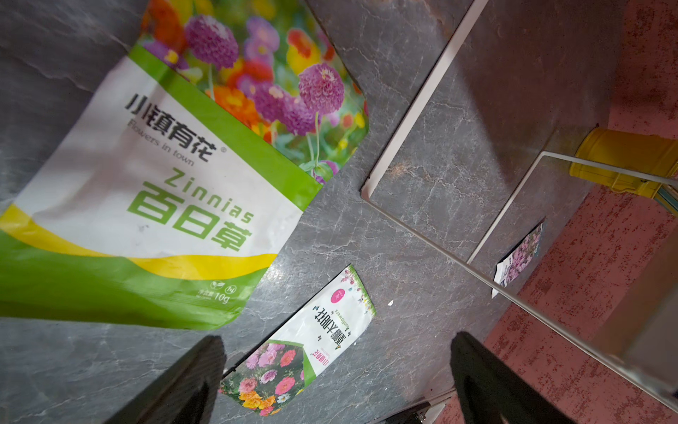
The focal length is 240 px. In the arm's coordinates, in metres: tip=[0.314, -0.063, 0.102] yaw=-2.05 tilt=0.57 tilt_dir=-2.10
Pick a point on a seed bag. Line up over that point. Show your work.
Seed bag: at (147, 228)
Where the gripper would land: (268, 239)
Offset right in the image ≈ -0.058 m
Offset up in the image ≈ 0.026 m
Image right, in the arm's axes = (cos(yaw), sin(yaw)) = (cos(-2.05), sin(-2.05)) = (-0.461, -0.887)
Image up, in the arm's axes = (-sin(yaw), cos(yaw)) = (0.887, -0.461)
Move = offset right · image right + offset up · image up = -0.058 · (-0.461, -0.887) + 0.026 · (0.887, -0.461) = (0.050, 0.039) m
New position = tip + move = (0.314, -0.063) + (0.050, 0.039) = (0.364, -0.024) m
Distance to move = √(0.050² + 0.039²) = 0.063 m
Lined up to begin with (within 0.02 m)? 0.063 ≥ 0.02, so no
